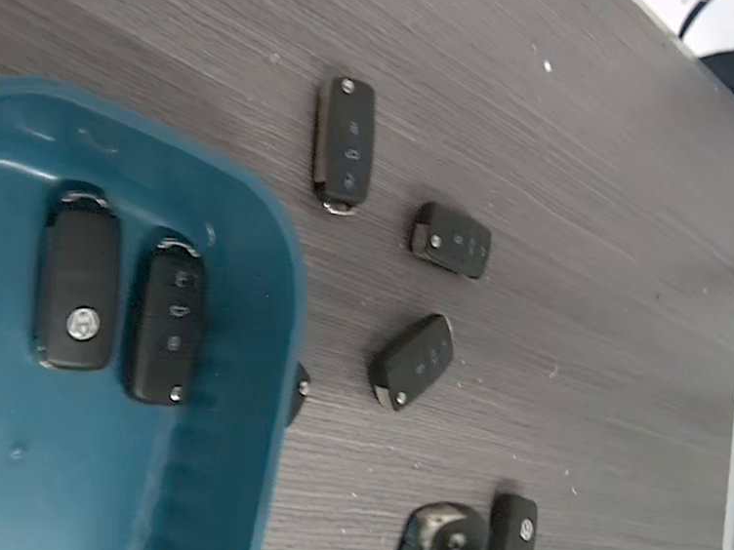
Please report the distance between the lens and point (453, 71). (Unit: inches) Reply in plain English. The camera is 18.6 inches from point (453, 71).
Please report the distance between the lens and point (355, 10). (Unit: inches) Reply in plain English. The camera is 15.8 inches from point (355, 10).
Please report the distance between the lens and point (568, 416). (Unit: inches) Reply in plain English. The camera is 22.4 inches from point (568, 416).
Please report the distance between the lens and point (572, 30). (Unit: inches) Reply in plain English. The camera is 23.1 inches from point (572, 30).
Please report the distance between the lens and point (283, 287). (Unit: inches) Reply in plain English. The camera is 10.7 inches from point (283, 287).
